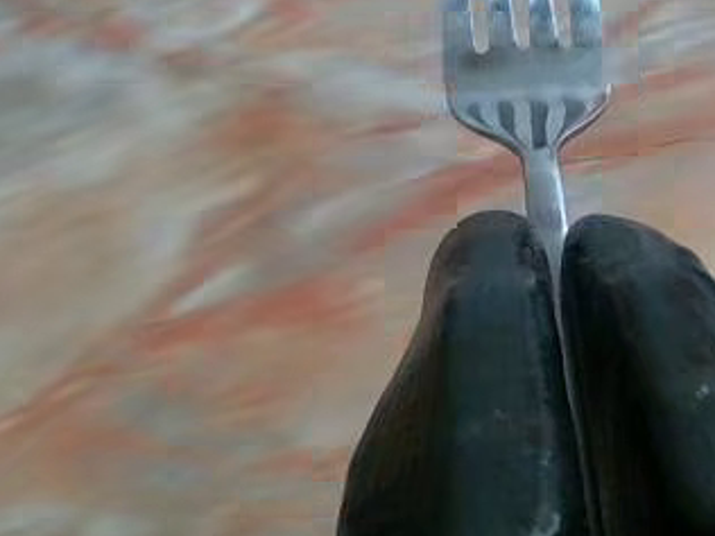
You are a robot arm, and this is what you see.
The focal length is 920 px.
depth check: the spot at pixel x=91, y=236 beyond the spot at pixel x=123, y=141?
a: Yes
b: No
b
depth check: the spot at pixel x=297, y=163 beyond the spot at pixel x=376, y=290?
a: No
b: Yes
b
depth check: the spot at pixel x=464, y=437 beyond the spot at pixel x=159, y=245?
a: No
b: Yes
a
